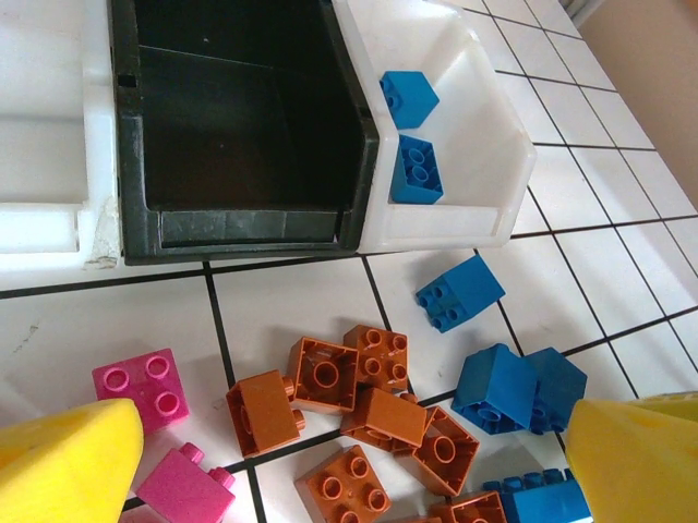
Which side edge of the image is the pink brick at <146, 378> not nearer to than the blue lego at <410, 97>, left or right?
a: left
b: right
b: right
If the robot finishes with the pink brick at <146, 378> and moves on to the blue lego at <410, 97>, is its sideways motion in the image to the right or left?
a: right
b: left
a: right
